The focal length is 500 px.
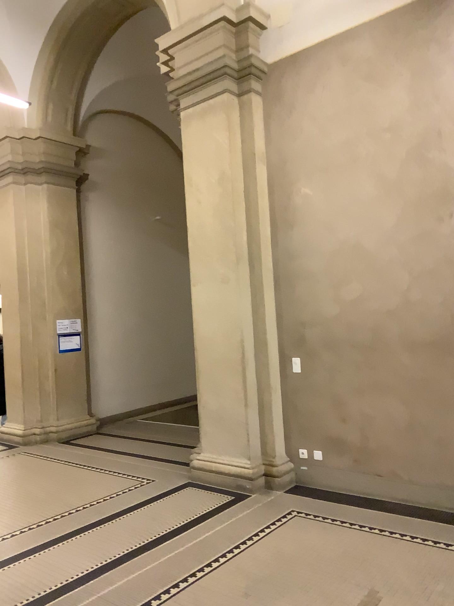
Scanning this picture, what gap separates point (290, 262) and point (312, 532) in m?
2.43

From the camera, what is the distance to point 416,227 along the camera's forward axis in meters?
4.21

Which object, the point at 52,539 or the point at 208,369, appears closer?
the point at 52,539

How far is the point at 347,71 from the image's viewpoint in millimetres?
4598

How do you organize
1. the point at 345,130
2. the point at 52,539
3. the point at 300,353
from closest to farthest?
the point at 52,539
the point at 345,130
the point at 300,353

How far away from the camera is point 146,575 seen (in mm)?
3256

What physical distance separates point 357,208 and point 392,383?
1.58 meters

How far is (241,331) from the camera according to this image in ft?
16.3

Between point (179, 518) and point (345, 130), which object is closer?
point (179, 518)

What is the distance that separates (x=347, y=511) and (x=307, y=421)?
3.17ft

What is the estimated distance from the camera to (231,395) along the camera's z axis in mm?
4980

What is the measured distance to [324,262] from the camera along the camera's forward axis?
4.76m

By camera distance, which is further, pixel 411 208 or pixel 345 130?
pixel 345 130

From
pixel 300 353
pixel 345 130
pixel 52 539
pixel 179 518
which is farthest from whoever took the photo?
pixel 300 353

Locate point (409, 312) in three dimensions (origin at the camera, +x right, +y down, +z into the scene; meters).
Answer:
(1.55, 0.14, 4.27)

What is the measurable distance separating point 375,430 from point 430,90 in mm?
2918

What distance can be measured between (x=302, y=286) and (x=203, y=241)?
1.07 m

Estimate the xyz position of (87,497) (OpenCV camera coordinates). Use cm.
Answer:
(-130, 189, 473)

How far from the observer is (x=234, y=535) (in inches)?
148

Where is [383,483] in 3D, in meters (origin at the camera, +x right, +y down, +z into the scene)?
(1.37, 1.63, 4.39)

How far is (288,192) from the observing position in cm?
499

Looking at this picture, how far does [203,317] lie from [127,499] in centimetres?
182

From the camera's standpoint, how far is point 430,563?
3205 millimetres
